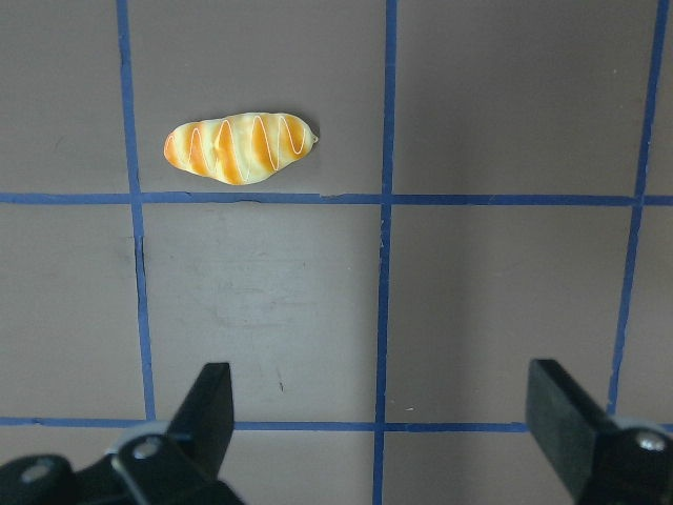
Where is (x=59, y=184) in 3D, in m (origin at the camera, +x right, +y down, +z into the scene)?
(-0.273, -0.063, 0.469)

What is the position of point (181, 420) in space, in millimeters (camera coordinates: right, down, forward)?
(-37, 38, 110)

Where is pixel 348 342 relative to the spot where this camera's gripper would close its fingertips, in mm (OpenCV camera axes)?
(-8, 55, 341)

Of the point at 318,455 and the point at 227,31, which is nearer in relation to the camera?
the point at 227,31

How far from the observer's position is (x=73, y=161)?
0.464 m

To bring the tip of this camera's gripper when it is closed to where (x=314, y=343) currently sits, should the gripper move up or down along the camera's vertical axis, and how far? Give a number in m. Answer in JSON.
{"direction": "down", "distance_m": 0.056}

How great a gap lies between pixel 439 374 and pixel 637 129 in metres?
0.300

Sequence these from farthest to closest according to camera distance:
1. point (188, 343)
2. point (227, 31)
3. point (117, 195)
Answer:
point (188, 343)
point (117, 195)
point (227, 31)

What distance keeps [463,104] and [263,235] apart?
0.224 meters

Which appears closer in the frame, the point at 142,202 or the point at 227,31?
the point at 227,31

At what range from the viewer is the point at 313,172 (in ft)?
1.526

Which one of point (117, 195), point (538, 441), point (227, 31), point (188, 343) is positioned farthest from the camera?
point (188, 343)

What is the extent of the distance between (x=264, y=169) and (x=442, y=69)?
0.184 meters

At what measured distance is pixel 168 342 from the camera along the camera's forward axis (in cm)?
50.1

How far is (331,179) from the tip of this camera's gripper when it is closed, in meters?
0.326

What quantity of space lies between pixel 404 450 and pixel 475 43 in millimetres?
411

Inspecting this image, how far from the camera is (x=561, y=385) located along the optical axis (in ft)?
0.410

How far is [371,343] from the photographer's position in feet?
1.639

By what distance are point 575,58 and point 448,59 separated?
0.115m

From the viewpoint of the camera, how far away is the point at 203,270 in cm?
48.5

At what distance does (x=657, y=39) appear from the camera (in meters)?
0.439

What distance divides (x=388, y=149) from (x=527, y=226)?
0.502 ft

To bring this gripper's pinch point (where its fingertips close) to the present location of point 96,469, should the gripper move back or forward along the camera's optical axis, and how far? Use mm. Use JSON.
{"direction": "back", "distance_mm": 59}

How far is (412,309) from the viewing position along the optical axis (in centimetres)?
49.2

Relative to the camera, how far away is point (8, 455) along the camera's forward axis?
20.78 inches

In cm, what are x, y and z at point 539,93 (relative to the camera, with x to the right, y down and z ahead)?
(17.8, -14.4, 44.9)

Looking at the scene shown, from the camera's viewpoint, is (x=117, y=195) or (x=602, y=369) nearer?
(x=117, y=195)
